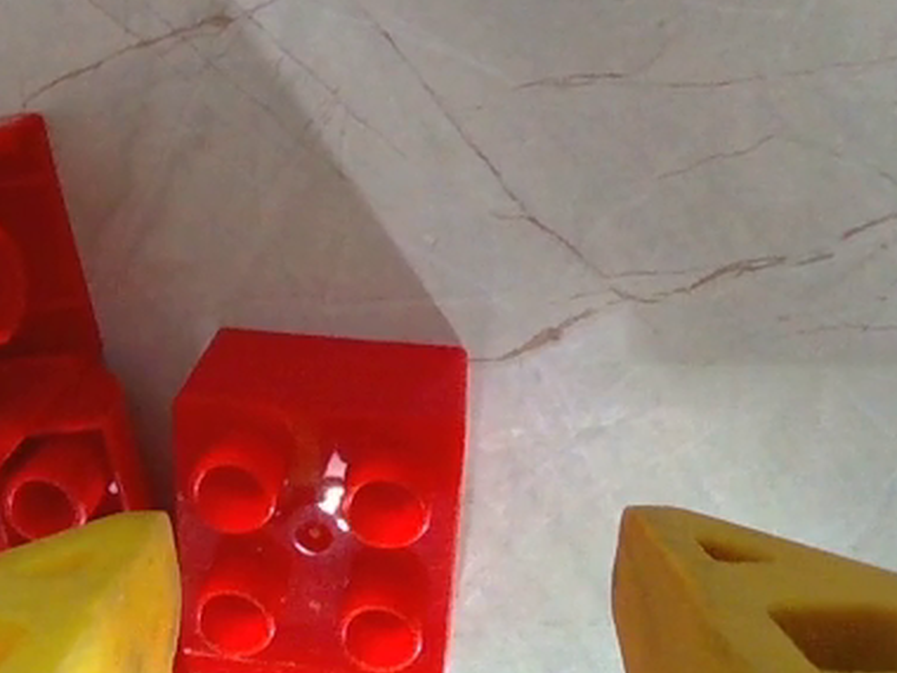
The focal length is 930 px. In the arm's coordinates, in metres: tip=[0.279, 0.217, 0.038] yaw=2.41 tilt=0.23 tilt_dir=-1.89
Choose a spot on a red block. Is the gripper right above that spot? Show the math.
Red block: pixel (319, 445)
Spot straight below the gripper: (398, 527)
Offset right in the image ~ -0.009 m
Offset up in the image ~ 0.008 m
Image right, in the arm's axes = (cos(yaw), sin(yaw)) = (cos(2.41), sin(2.41)) = (-0.744, 0.668)
Image up, in the arm's axes = (-sin(yaw), cos(yaw)) = (-0.668, -0.744)
Move = offset right * image right + offset up * image up = -0.009 * (-0.744, 0.668) + 0.008 * (-0.668, -0.744) = (0.001, -0.012) m
New position = tip + move = (0.279, 0.217) + (0.001, -0.012) = (0.280, 0.205) m
Length of the move = sqrt(0.001**2 + (-0.012)**2) = 0.012 m
Lined up (within 0.02 m)? 0.012 < 0.02, so yes
